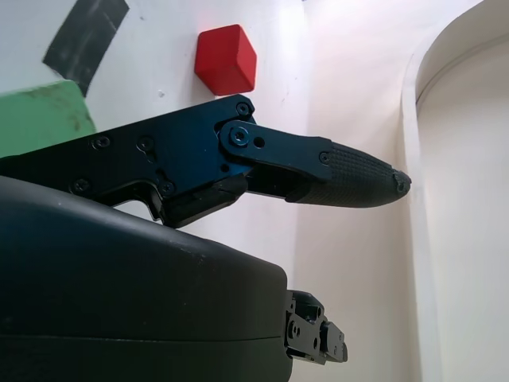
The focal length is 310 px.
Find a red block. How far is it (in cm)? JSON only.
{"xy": [225, 65], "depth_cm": 29.0}
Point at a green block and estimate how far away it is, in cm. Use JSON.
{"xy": [41, 117], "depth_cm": 11.3}
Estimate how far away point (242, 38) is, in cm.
29.7
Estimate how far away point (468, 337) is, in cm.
56.9
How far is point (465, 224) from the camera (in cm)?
65.3
